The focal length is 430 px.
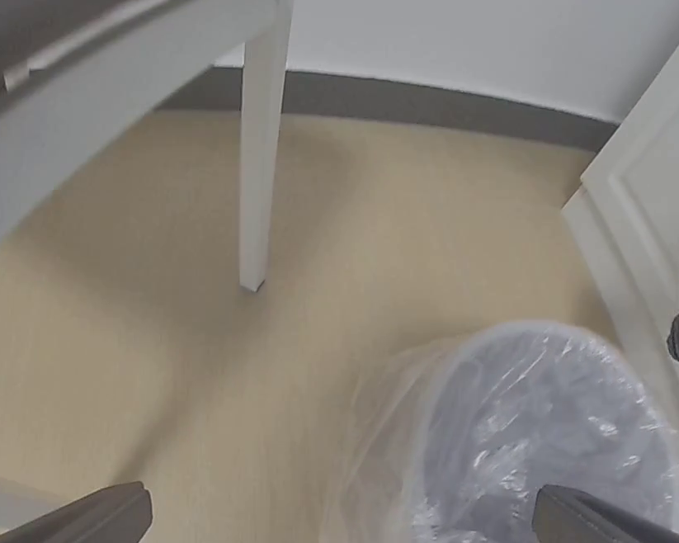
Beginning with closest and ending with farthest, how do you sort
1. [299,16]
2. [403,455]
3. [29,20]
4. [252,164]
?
[29,20]
[403,455]
[252,164]
[299,16]

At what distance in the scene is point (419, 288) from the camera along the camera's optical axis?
60.4 centimetres

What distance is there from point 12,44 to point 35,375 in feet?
1.553

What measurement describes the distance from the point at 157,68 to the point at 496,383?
0.306 meters

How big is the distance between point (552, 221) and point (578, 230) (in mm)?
53

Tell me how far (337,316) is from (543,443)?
294 millimetres

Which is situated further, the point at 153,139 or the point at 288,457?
the point at 153,139

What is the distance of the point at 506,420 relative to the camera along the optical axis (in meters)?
0.344

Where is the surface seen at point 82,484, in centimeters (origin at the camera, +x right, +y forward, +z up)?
(-27.2, 37.6, -22.5)

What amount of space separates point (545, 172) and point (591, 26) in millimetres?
307

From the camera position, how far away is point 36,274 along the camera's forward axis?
0.494 m

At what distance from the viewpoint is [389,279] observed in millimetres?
603

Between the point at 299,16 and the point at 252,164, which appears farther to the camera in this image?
the point at 299,16

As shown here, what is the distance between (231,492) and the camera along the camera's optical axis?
1.342ft

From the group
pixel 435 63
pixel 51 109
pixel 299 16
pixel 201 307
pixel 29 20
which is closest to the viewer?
pixel 29 20

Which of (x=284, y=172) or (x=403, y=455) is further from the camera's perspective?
(x=284, y=172)

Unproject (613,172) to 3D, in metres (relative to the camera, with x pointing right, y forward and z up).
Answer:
(0.453, 0.622, 0.167)

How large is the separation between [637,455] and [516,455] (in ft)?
0.414

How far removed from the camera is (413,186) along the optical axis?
0.722 metres

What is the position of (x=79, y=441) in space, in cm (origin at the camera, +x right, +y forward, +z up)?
(-28.5, 40.0, -18.6)

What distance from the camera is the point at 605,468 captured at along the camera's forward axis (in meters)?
0.310

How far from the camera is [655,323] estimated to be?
543 millimetres

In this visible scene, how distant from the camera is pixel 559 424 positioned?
1.127 ft
